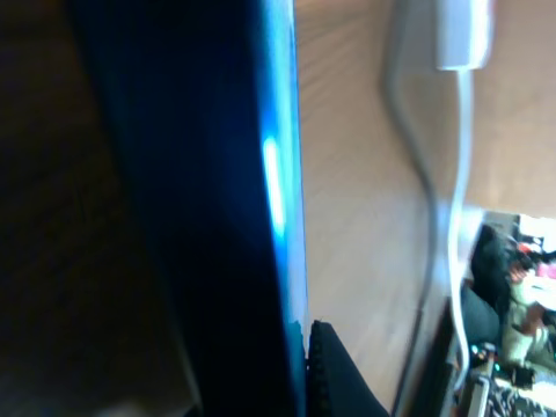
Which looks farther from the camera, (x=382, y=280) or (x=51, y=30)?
(x=382, y=280)

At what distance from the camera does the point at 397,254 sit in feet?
0.87

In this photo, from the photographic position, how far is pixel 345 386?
63mm

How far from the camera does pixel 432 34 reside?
264 millimetres

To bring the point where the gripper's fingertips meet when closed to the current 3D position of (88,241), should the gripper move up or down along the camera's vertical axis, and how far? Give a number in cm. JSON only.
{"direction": "up", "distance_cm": 2.7}

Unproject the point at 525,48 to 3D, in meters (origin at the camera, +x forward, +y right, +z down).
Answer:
(0.593, 0.407, -0.264)

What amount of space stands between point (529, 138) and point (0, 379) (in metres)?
0.80

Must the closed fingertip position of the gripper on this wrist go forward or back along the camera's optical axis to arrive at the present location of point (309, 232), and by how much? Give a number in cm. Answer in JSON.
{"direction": "forward", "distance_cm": 5.8}

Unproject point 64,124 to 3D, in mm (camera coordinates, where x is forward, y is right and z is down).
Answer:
(70, -39, -15)

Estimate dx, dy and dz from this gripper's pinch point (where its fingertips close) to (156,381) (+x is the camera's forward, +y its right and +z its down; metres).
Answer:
(0.001, -0.034, 0.010)

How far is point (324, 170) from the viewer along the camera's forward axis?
0.513 feet

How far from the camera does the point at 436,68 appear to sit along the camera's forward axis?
0.28m

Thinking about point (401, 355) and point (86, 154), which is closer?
point (86, 154)

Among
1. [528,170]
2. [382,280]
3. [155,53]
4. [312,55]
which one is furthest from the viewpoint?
[528,170]

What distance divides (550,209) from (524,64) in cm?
29.4

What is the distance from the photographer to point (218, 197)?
0.220 feet

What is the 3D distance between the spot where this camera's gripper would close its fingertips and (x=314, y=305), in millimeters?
71

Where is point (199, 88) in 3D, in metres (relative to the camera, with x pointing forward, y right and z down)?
(0.062, -0.013, -0.019)

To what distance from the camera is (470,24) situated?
0.843 ft

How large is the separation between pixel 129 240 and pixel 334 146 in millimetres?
101

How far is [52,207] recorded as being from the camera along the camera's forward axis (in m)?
0.07

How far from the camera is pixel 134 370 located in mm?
90

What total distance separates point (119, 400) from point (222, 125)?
0.224 ft

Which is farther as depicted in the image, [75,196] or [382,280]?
[382,280]

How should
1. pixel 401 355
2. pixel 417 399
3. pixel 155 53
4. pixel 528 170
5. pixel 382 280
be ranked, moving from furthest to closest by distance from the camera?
pixel 528 170 → pixel 417 399 → pixel 401 355 → pixel 382 280 → pixel 155 53

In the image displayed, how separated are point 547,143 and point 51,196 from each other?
0.79 metres
